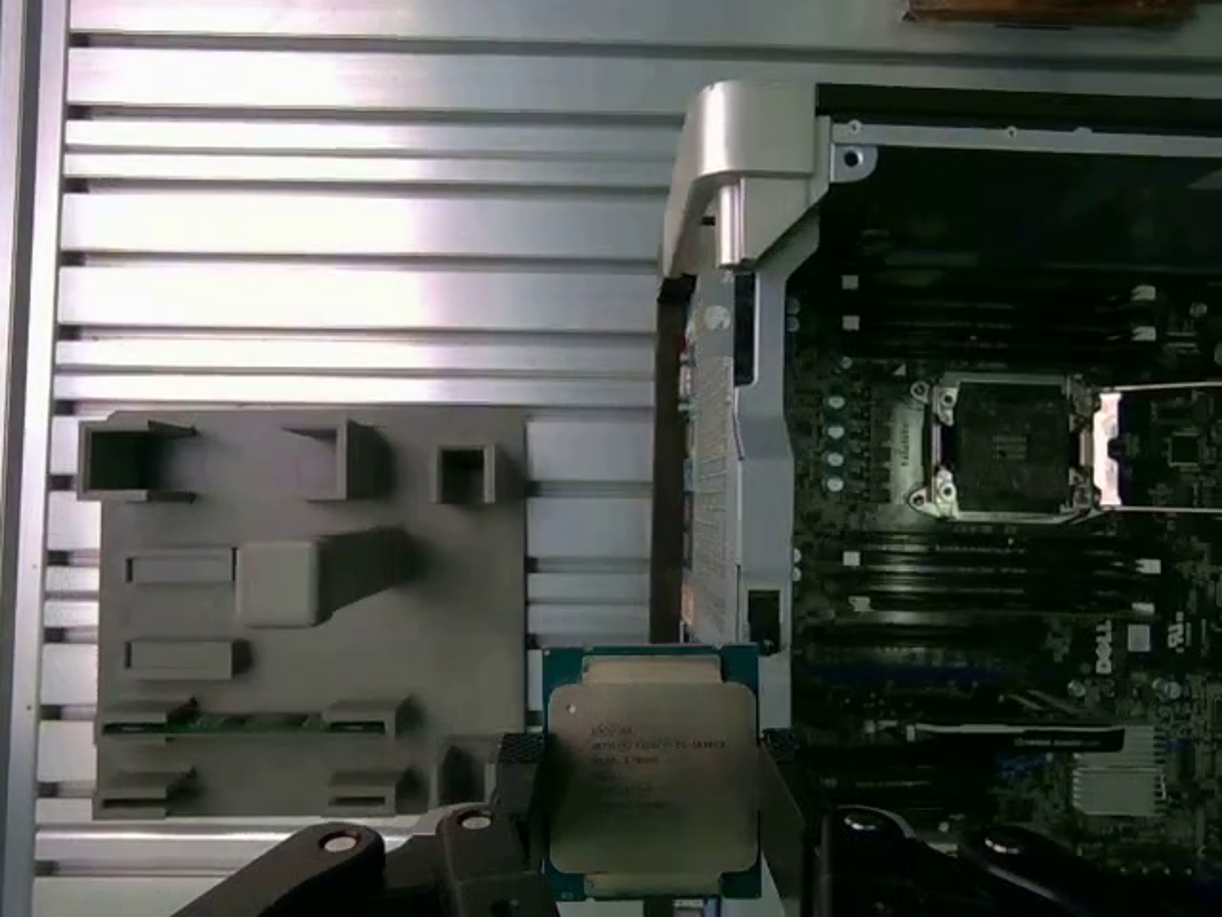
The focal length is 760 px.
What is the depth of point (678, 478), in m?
0.384
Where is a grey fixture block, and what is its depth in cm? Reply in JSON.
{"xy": [128, 463], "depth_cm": 38.0}
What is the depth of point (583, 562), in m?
0.401
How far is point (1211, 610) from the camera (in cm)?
38.2
